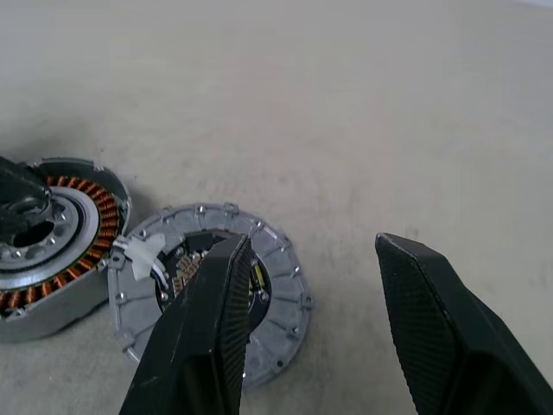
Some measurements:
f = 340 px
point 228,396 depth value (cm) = 6.5
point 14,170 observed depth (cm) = 15.7
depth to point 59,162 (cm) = 18.0
